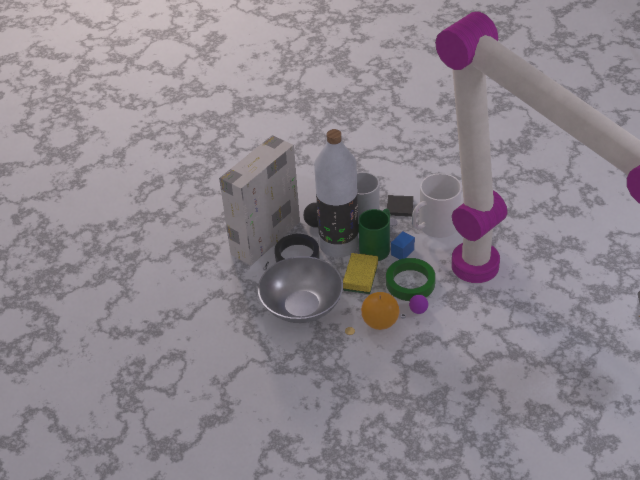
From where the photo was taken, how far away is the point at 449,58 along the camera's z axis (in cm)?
188.0

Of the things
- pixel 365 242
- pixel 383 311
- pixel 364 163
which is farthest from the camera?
pixel 364 163

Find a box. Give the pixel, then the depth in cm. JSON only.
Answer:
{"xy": [260, 199], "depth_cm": 218.7}

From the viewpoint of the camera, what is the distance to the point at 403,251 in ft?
7.343

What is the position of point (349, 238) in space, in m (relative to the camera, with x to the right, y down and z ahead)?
(0.064, -0.003, 2.244)

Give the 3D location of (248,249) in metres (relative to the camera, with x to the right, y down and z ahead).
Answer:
(-0.154, 0.021, 2.233)

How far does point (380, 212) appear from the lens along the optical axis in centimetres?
224.1

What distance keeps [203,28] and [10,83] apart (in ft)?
1.832

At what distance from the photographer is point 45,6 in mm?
3083

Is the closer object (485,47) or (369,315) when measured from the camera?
(485,47)

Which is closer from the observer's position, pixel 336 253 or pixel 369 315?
pixel 369 315

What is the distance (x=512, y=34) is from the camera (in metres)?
2.865

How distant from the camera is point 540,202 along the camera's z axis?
2.372 meters

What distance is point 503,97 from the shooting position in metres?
2.662

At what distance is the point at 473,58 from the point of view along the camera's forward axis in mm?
1857

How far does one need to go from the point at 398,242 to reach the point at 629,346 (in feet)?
1.722

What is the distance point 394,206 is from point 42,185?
85.1cm

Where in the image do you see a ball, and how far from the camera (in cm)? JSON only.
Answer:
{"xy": [418, 304], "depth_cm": 211.8}

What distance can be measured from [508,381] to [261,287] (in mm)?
539
